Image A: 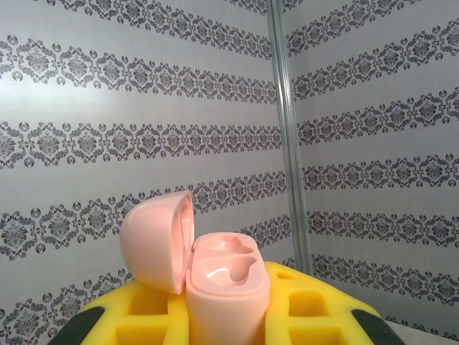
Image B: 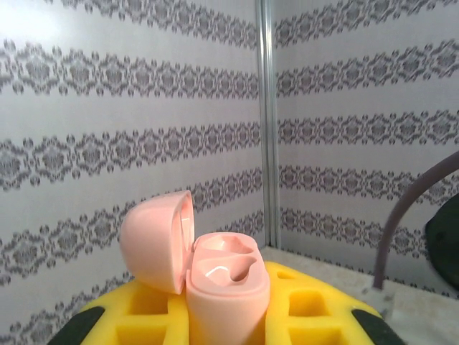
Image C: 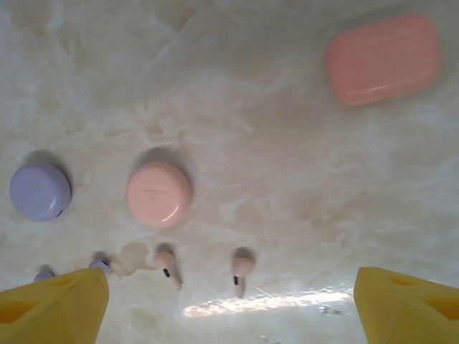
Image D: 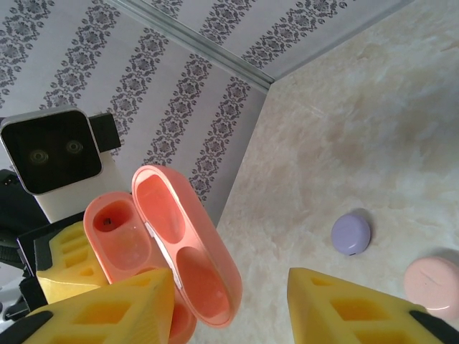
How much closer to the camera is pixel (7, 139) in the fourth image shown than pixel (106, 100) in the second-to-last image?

0.078 metres.

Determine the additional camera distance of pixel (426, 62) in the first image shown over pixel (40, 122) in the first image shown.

About 0.156 metres.

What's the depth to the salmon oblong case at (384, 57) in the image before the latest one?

About 0.160 metres.

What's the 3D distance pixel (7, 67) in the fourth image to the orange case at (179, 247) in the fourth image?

About 0.783 metres.

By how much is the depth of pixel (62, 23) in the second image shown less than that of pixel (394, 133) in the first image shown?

0.229 metres.

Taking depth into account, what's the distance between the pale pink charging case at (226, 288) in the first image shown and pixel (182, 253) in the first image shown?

About 0.016 metres.

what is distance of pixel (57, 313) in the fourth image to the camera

About 0.063 metres.

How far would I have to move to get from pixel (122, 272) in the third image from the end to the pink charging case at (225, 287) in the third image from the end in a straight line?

About 0.541 metres.

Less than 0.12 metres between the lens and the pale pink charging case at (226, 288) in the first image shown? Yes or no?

Yes.

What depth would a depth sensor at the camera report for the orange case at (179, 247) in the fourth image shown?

About 0.099 metres.

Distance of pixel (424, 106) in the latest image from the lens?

About 0.320 metres.

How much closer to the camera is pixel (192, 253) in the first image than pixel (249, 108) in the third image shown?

0.119 metres.

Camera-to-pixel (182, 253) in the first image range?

About 0.073 metres.

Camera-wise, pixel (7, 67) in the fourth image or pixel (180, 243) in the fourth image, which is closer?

Pixel (180, 243) in the fourth image.

